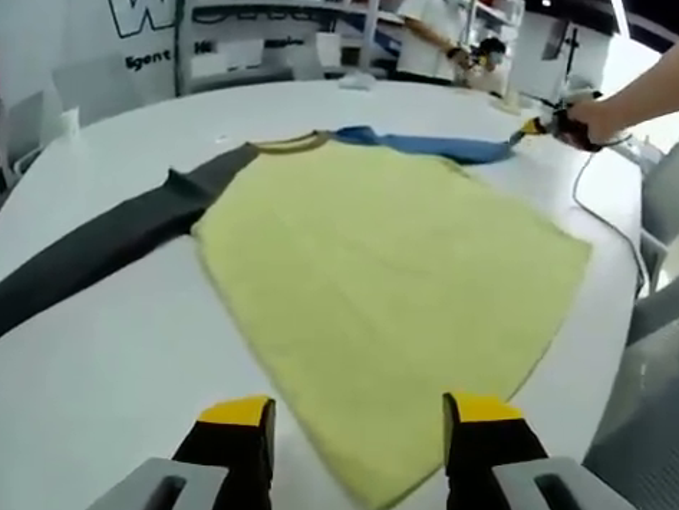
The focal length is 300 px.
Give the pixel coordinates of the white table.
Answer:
[88,374]

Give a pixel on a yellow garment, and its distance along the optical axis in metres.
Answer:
(382,266), 0.240 metres

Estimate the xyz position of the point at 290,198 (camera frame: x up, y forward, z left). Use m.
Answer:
(0.058, 0.312, 0.051)

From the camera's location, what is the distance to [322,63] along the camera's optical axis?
6.953ft

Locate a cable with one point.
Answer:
(599, 216)

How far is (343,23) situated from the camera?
2424 millimetres

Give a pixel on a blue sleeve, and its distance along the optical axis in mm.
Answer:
[425, 144], 502 mm

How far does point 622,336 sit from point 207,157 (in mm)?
548

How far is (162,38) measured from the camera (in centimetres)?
164.3

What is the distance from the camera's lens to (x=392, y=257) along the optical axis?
250 millimetres

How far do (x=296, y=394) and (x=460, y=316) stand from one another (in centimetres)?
12.5

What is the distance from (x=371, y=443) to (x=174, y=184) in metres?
0.332

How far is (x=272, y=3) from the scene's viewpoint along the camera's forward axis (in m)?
1.525

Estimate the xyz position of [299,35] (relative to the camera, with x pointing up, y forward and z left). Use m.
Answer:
(2.066, 2.319, 0.427)

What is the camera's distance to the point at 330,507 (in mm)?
107

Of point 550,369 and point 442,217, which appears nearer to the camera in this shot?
point 550,369

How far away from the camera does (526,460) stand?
58 mm

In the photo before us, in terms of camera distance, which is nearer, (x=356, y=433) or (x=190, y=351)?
(x=356, y=433)

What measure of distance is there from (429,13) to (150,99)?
2.133 meters

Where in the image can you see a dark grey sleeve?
(88, 259)

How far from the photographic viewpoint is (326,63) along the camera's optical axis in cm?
214.0

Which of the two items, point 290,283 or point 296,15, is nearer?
point 290,283
